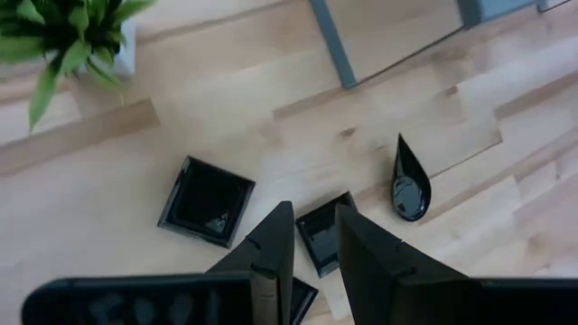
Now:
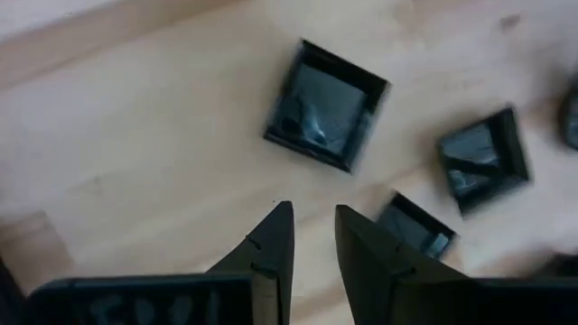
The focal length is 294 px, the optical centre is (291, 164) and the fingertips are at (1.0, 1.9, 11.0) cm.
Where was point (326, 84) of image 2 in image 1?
[209, 184]
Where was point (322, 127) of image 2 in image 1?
[208, 215]
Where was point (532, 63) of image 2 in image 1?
[367, 160]
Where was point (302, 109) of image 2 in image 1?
[191, 203]
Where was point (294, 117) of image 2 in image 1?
[185, 210]
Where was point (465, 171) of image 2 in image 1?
[321, 241]
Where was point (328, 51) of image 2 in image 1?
[206, 163]
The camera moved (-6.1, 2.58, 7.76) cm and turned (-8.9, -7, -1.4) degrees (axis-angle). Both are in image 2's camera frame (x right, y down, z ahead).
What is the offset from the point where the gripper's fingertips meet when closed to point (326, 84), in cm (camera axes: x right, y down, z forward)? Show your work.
In image 1: (209, 184)
Lens distortion: small
Corrected for the turn = (209, 184) rotated by (8.9, 7, 1.4) degrees = (247, 137)
Shift in x = 247 - 326 = -79 px
Pixels from centre = 247 - 291 = -44 px
Depth = (focal length × move right - pixels from centre × move ahead) / shift = (294 × (-6.1) - (-44) × 7.76) / (-79) = (-1793.4 - (-341.44)) / (-79) = -1451.96 / (-79) = 18.4 cm
Right of the camera = (x - centre x) × depth / focal length = (326 - 291) × 18.4 / 294 = 2.2 cm
Down from the camera = (y - centre y) × depth / focal length = (84 - 164) × 18.4 / 294 = -5.0 cm
From the fingertips = (right, down, depth) - fingertips = (2.2, -5.0, 18.4) - (1.0, 1.9, 11.0) = (1.2, -6.9, 7.4) cm
Is that point where the fingertips would close? no
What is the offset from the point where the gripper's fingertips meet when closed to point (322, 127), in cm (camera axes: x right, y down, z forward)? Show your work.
In image 1: (208, 215)
Lens distortion: small
Corrected for the turn = (208, 215) rotated by (8.9, 7, 1.4) degrees = (246, 167)
Shift in x = 246 - 322 = -76 px
Pixels from centre = 246 - 291 = -45 px
Depth = (focal length × move right - pixels from centre × move ahead) / shift = (294 × (-6.1) - (-45) × 7.76) / (-76) = (-1793.4 - (-349.2)) / (-76) = -1444.2 / (-76) = 19.0 cm
Right of the camera = (x - centre x) × depth / focal length = (322 - 291) × 19.0 / 294 = 2.0 cm
Down from the camera = (y - centre y) × depth / focal length = (127 - 164) × 19.0 / 294 = -2.4 cm
From the fingertips = (right, down, depth) - fingertips = (2.0, -2.4, 19.0) - (1.0, 1.9, 11.0) = (1.0, -4.3, 8.0) cm
Is that point where the fingertips would close? no
